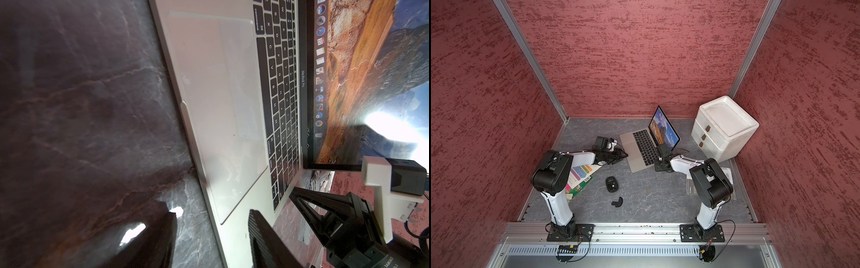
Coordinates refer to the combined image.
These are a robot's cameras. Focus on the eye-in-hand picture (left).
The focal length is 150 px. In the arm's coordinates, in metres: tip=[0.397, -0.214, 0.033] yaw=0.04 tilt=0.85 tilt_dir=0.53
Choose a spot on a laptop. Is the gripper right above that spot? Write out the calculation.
Laptop: pixel (220, 92)
Spot straight below the gripper: (193, 205)
Offset right in the picture: about 0.019 m
Offset up in the picture: about 0.075 m
Picture right, in the arm's axes = (cos(yaw), sin(yaw)) = (cos(0.04), sin(0.04)) = (0.999, 0.040)
Picture up, in the arm's axes = (-sin(yaw), cos(yaw)) = (-0.040, 0.999)
Move = offset right * picture right + offset up * picture up = 0.019 * (0.999, 0.040) + 0.075 * (-0.040, 0.999) = (0.016, 0.076) m
Target = tip + move = (0.397, -0.214) + (0.016, 0.076) = (0.413, -0.138) m
Length of the move = sqrt(0.016^2 + 0.076^2) = 0.078 m
Lined up (within 0.02 m)? 0.078 >= 0.02, so no
